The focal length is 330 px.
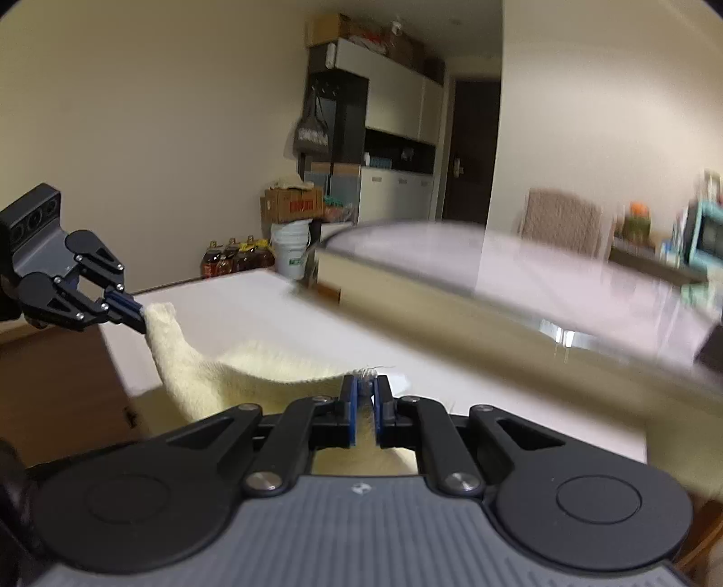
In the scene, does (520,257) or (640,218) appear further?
(640,218)

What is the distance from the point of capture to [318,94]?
8.037ft

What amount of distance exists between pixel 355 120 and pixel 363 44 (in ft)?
2.383

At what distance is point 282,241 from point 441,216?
6.777 ft

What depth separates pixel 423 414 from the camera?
8.8 centimetres

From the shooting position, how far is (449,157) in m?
3.509

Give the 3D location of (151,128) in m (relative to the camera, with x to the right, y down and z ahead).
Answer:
(-1.358, -1.122, 1.622)

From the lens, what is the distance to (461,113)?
3.248 metres

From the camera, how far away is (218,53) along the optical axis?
1.711 meters

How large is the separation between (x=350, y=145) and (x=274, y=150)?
70.4cm

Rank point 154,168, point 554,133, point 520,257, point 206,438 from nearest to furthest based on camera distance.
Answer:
point 206,438 → point 520,257 → point 554,133 → point 154,168

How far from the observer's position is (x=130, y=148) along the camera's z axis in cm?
156.8

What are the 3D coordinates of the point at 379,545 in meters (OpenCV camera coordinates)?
(0.003, 0.038, 0.043)

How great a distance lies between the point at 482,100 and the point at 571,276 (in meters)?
3.335

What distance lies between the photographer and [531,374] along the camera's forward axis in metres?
0.428

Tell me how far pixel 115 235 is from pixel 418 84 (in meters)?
3.016

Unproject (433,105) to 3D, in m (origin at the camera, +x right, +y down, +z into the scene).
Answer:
(0.762, -2.146, 3.138)

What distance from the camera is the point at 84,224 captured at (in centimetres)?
150.1

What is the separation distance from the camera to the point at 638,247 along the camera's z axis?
1.130 m

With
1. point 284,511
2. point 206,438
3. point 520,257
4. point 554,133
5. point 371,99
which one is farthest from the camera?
point 371,99

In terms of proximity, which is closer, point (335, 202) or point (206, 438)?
point (206, 438)

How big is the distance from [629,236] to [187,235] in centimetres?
268.4

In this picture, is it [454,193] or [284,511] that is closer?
[284,511]
